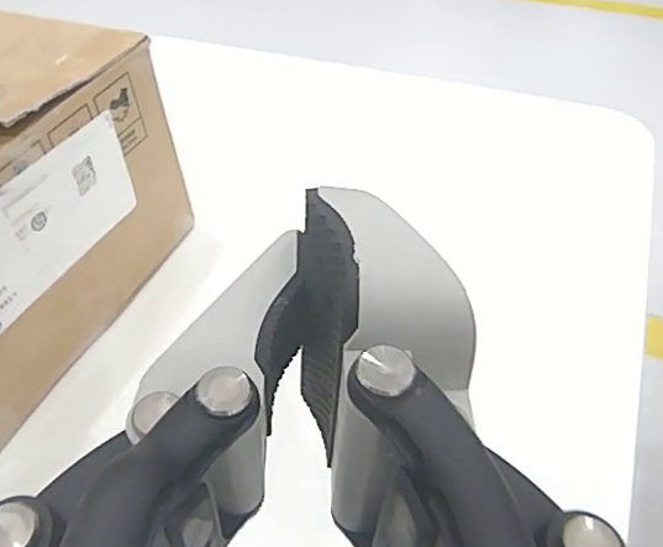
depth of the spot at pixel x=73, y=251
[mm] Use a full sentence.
In this image, the depth of the spot at pixel x=73, y=251 is roughly 350 mm.
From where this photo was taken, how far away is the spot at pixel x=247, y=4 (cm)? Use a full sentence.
The camera sees the spot at pixel x=247, y=4 at a depth of 215.9 cm.
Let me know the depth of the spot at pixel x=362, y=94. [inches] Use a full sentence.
From where the picture was taken, the spot at pixel x=362, y=94 is about 23.5 in away.
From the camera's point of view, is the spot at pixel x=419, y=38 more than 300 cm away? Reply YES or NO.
NO.
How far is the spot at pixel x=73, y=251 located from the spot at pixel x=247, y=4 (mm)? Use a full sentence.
The real-world distance between the spot at pixel x=73, y=251 and the spot at pixel x=247, y=4 is approximately 2069 mm.
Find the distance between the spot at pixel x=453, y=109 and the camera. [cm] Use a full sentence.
The spot at pixel x=453, y=109 is at a depth of 57.6 cm.
